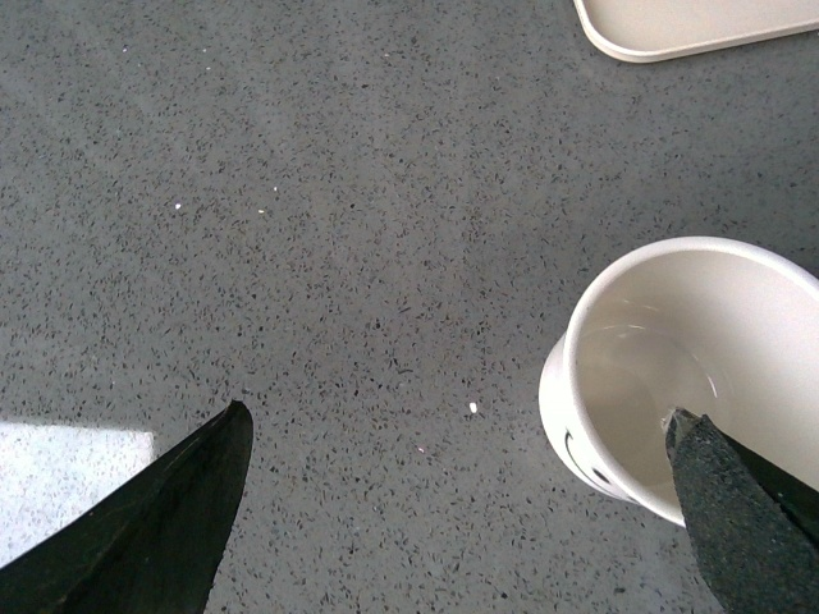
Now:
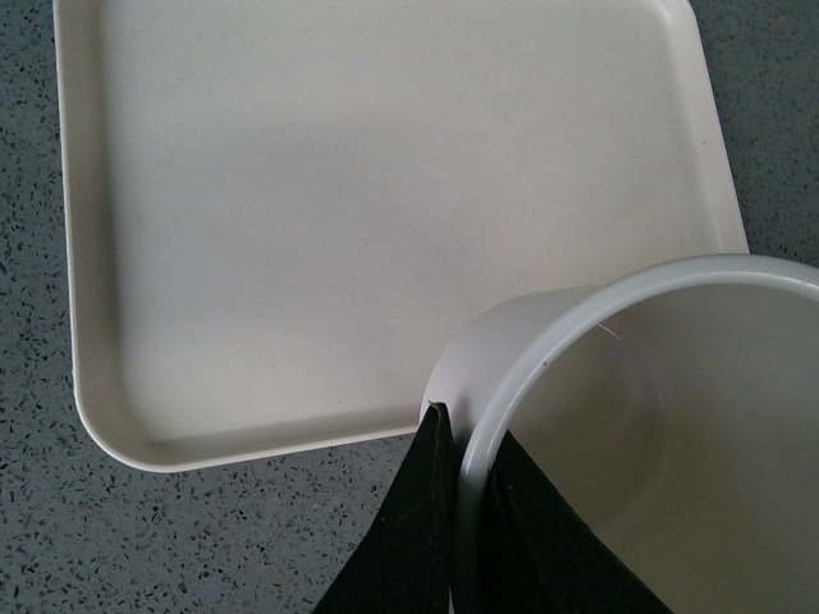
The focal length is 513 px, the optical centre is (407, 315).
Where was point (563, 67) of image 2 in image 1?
out of view
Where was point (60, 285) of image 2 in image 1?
out of view
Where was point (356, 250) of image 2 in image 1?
out of view
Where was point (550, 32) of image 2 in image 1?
out of view
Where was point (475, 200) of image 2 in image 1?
out of view
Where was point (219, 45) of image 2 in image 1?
out of view
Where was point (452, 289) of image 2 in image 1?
out of view
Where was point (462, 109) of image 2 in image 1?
out of view
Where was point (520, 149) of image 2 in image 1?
out of view
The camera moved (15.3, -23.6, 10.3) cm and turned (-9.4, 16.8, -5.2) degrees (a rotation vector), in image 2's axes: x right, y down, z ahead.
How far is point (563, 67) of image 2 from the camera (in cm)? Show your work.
Match in image 1: out of view, so can't triangulate
Estimated depth ≈ 25.3 cm
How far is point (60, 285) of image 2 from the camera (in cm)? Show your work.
Match in image 1: out of view, so can't triangulate
Estimated depth ≈ 19.2 cm
